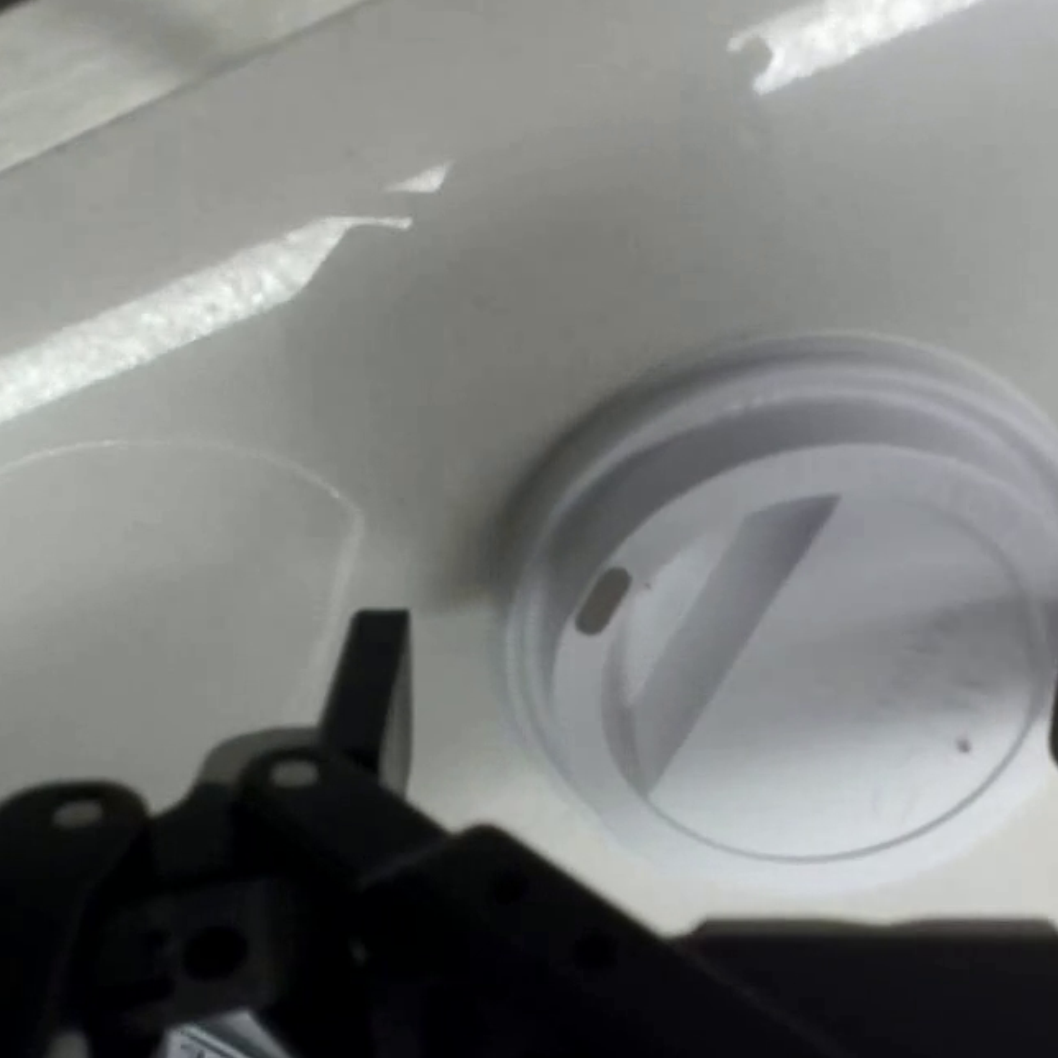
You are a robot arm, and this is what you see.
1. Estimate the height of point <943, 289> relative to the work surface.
0.0 inches
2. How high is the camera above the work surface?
6.2 inches
